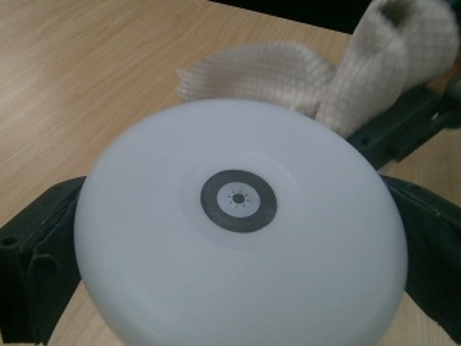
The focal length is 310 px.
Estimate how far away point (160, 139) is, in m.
0.082
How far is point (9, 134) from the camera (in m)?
0.258
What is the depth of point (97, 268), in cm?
6.1
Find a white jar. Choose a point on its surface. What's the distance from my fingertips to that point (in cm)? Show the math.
Where the fingertips would meet: at (222, 193), depth ≈ 11.4 cm
White jar: at (239, 231), depth ≈ 6.6 cm
Ahead = object depth - fingertip depth = 6.6 - 11.4 = -4.8 cm
Right of the fingertips ≈ 0.0 cm
Down from the fingertips ≈ 0.5 cm
Straight-line distance = sqrt(ahead^2 + right^2 + down^2) = sqrt((-4.8)^2 + 0.0^2 + 0.5^2) = 4.8 cm
